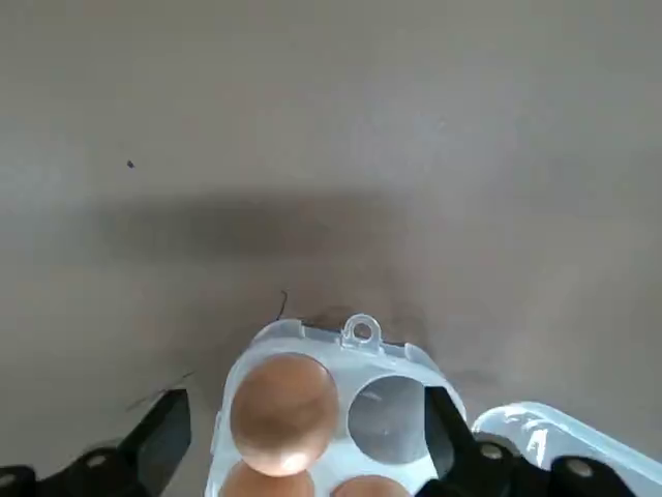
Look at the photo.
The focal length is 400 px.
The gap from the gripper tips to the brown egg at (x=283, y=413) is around 14 mm.
